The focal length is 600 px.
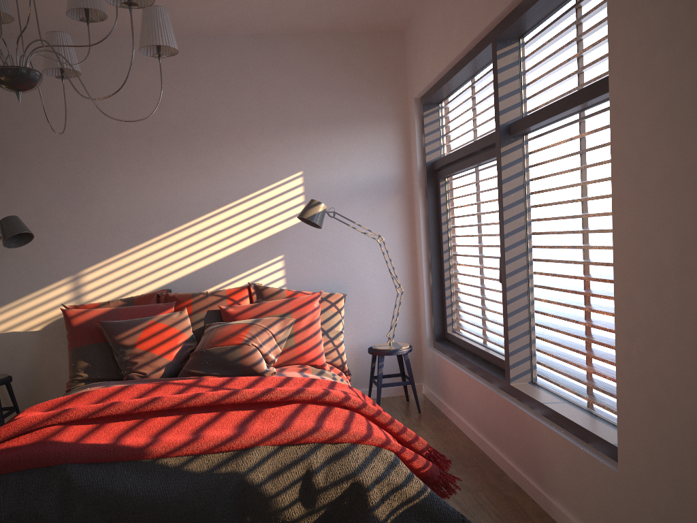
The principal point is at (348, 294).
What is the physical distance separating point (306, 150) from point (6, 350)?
274 cm

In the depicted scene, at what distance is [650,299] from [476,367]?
1.94 metres

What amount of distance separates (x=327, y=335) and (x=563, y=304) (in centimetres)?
192

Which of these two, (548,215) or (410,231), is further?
(410,231)

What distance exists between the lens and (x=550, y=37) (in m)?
2.79

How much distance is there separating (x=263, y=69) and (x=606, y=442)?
3.64m

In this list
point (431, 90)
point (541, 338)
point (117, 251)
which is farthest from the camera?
point (117, 251)

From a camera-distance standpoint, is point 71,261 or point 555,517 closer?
point 555,517

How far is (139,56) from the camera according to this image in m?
4.50

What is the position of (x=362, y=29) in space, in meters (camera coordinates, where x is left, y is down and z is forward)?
(-0.11, -2.05, 4.65)

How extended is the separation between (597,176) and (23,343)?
4.15 meters

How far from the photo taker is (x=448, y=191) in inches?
177

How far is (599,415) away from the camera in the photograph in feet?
8.60

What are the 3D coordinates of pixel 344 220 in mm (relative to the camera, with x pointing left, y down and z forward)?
(30, -588, 4808)

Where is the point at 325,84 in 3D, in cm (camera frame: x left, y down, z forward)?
(18, -164, 470)

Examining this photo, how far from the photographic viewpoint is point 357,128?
15.6 ft

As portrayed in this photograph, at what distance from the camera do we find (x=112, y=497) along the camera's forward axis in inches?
95.5

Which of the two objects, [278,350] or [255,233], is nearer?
[278,350]

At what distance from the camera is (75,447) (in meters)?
2.55

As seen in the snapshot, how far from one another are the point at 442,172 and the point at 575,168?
1.85 meters

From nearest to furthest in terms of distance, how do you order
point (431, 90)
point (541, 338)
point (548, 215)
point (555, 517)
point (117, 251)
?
point (555, 517)
point (548, 215)
point (541, 338)
point (431, 90)
point (117, 251)

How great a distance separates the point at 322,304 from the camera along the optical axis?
4522 mm

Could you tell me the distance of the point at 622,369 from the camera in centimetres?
211
